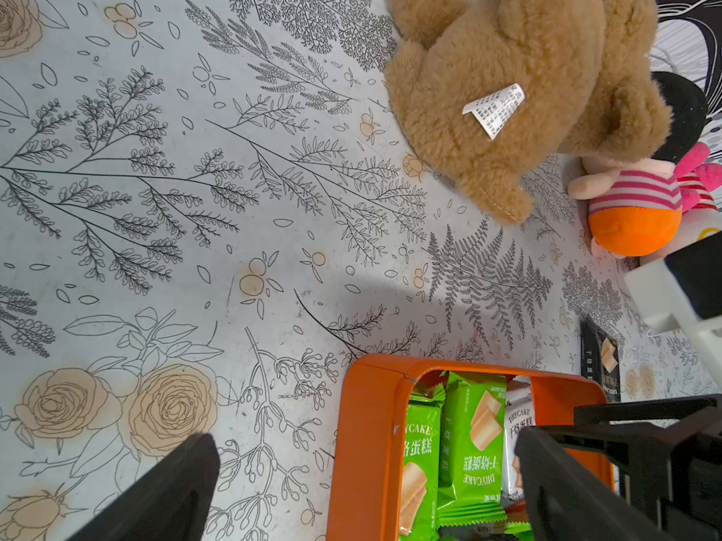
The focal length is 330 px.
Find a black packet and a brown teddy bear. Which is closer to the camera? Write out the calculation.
Black packet: at (596, 341), depth: about 32.0 cm
Brown teddy bear: at (525, 37), depth: about 17.2 cm
Compare the depths: 17.2 < 32.0
Closer: brown teddy bear
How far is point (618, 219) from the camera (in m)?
0.333
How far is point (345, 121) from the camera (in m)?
0.225
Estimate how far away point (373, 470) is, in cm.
15.4
